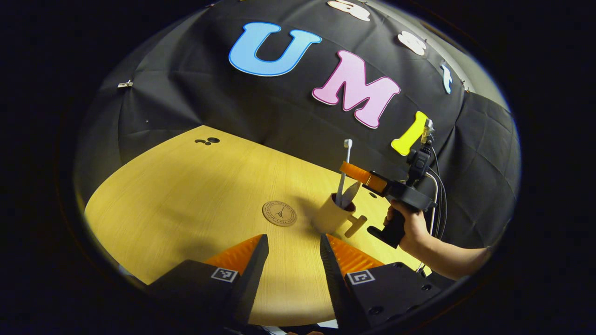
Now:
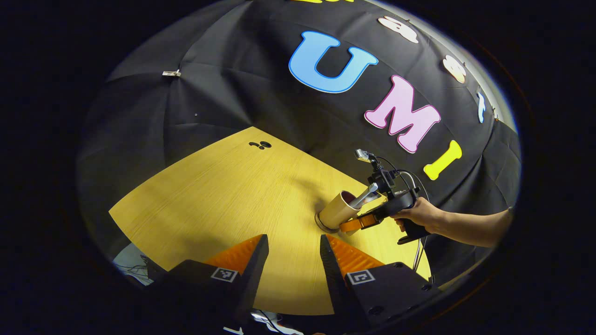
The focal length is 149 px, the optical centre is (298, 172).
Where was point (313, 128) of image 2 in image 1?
[261, 116]
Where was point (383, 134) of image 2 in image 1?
[337, 111]
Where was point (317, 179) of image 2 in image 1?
[270, 170]
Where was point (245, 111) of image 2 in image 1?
[193, 110]
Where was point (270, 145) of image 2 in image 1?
[218, 140]
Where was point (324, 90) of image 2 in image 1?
[265, 75]
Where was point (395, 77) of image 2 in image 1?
[341, 52]
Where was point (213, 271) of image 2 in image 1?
on the gripper
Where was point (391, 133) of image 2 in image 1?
[346, 109]
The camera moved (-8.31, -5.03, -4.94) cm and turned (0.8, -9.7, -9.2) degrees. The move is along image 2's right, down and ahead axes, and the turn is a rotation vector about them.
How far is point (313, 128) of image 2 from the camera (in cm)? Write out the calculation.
In image 1: (261, 116)
Lens distortion: too large to triangulate
Depth ≈ 66.3 cm
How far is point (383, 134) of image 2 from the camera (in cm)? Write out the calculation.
In image 1: (337, 111)
Lens distortion: too large to triangulate
Depth ≈ 59.4 cm
